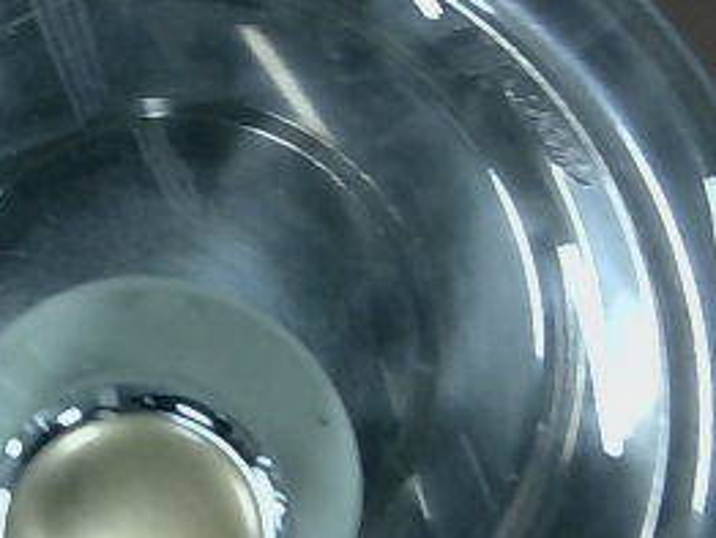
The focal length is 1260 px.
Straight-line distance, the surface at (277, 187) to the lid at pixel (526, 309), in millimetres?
68 millimetres

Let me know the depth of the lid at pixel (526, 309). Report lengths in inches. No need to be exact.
12 inches

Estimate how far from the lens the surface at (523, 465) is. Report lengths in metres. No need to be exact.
0.30 metres

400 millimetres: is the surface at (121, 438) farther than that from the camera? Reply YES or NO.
NO

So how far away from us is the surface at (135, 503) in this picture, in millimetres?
178 millimetres

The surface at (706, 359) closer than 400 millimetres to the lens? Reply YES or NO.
YES

